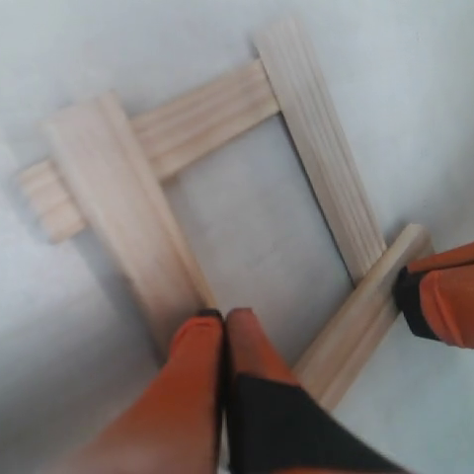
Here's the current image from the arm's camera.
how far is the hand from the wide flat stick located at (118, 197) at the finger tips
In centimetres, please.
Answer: 4.4 cm
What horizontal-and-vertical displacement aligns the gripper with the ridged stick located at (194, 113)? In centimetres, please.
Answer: left by 0.9 cm; up by 5.2 cm
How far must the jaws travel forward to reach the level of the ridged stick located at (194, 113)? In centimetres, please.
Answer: 3.1 cm
